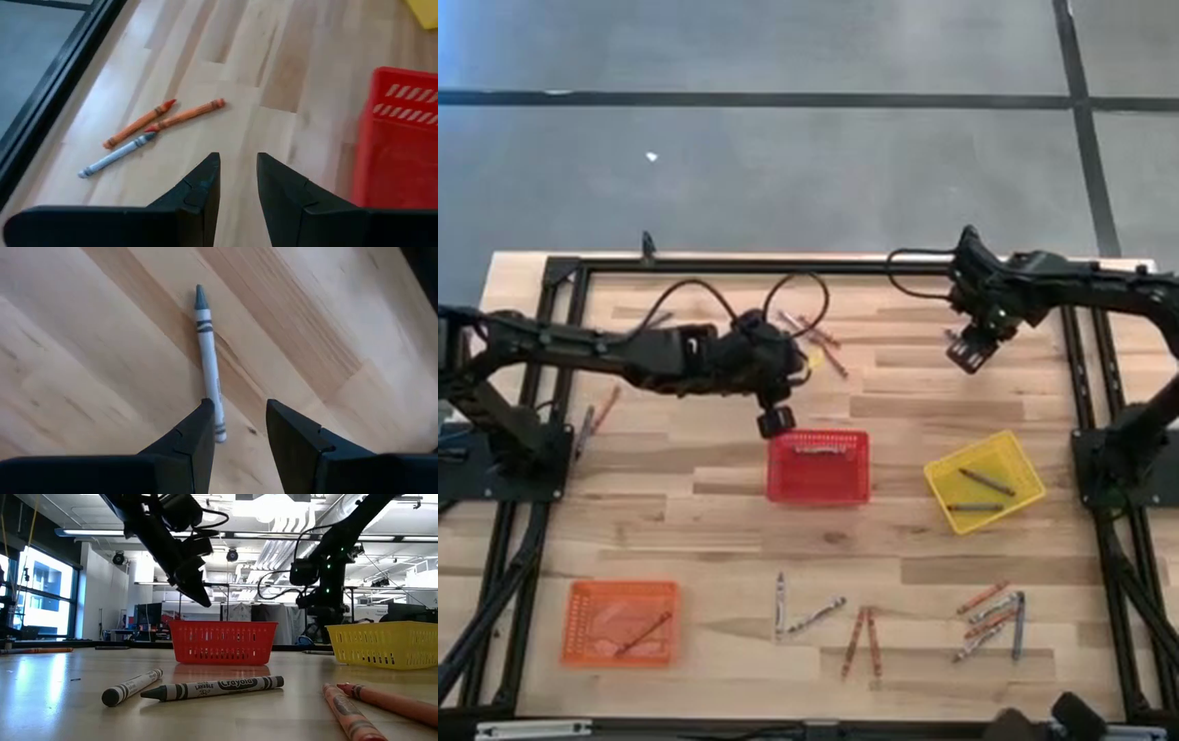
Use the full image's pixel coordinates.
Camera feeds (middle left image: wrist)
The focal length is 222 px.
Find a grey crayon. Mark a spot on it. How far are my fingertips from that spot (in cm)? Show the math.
Where the fingertips would meet: pixel (245, 408), depth ≈ 10.9 cm
Grey crayon: pixel (208, 360), depth ≈ 12.4 cm
Ahead = object depth - fingertip depth = 12.4 - 10.9 = 1.5 cm
Right of the fingertips ≈ -1.9 cm
Down from the fingertips ≈ -2.4 cm
Total distance = sqrt(ahead^2 + right^2 + down^2) = sqrt(1.5^2 + (-1.9)^2 + (-2.4)^2) = 3.4 cm
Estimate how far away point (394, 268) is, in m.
0.139
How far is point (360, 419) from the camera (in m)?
0.158
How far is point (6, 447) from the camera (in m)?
0.123
